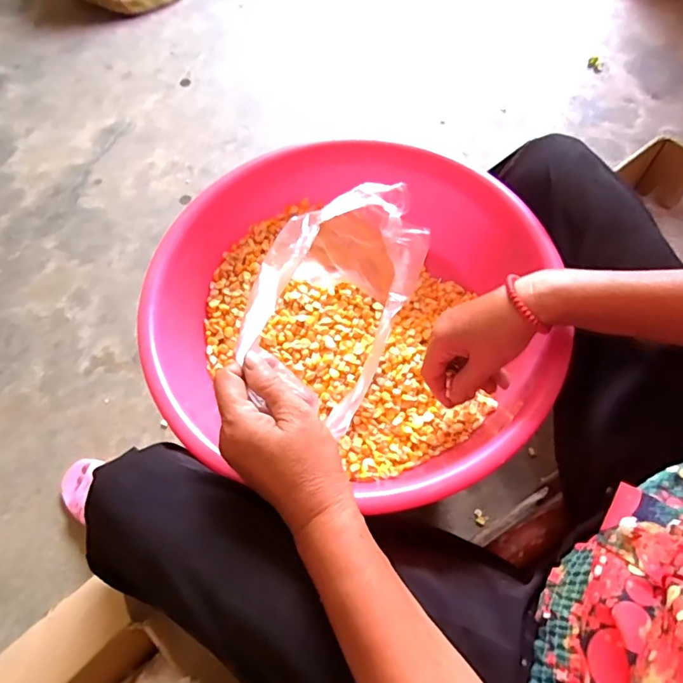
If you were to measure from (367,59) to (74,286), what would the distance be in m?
0.909

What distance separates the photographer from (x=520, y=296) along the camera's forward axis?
0.366 m

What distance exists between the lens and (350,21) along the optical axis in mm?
1316

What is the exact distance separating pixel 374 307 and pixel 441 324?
0.414 ft

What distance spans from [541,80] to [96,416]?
3.895 ft

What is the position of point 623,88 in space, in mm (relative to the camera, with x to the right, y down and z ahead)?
(644, -578, 1135)

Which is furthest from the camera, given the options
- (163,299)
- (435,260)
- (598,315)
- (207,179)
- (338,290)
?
(207,179)

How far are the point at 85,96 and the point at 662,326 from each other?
1288 mm

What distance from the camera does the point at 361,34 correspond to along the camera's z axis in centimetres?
131.2

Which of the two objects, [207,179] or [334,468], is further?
[207,179]

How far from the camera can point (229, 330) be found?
20.13 inches

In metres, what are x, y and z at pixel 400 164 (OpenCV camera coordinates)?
(0.061, -0.183, 0.513)

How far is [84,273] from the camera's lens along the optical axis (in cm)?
94.5

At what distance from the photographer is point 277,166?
1.719 ft

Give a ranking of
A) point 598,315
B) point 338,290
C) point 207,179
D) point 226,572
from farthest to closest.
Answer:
point 207,179
point 338,290
point 598,315
point 226,572

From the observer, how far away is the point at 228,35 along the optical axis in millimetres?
1325

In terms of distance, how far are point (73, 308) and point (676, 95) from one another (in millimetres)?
1346

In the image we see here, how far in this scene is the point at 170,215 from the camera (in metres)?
1.006

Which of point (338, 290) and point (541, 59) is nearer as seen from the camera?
point (338, 290)

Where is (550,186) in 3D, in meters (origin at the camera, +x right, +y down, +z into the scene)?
(0.187, -0.139, 0.444)

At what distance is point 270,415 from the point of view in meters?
0.324

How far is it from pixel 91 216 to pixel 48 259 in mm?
122

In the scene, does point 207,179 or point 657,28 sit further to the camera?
point 657,28
